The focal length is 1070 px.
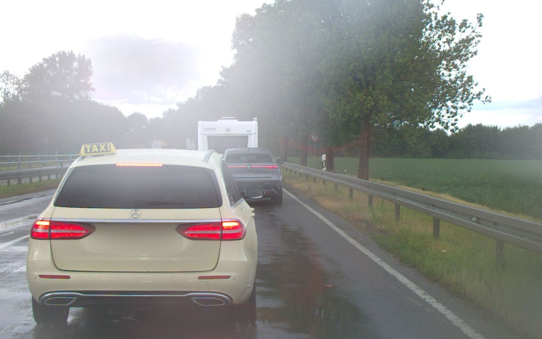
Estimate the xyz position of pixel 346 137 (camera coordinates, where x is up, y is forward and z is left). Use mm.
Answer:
(1953, 66690, -4741)

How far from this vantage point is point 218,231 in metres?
7.85

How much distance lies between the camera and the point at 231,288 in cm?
780

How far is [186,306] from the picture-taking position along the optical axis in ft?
25.3

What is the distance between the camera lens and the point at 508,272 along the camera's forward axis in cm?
1246

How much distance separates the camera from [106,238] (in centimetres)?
785

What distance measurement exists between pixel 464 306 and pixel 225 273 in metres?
3.19

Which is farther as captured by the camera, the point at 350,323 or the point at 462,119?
the point at 462,119

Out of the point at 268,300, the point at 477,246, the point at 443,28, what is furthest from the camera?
the point at 443,28

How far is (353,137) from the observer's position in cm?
6547

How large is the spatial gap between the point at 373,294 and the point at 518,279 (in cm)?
169

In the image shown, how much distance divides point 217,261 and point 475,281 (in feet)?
14.2

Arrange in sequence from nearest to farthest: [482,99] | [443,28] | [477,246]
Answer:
[477,246], [482,99], [443,28]

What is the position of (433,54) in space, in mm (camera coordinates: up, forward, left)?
(4943, 46433, -7063)

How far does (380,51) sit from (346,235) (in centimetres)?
2867

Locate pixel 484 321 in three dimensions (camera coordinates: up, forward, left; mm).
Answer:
(-1318, 9371, -1866)

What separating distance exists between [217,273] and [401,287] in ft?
14.1

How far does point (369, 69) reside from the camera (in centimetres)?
4791

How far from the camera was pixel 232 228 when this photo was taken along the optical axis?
789 cm

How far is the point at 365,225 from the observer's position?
2027cm

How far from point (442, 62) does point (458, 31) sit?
64.1 inches

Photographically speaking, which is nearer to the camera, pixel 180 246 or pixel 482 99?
pixel 180 246

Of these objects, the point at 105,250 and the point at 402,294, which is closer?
the point at 105,250
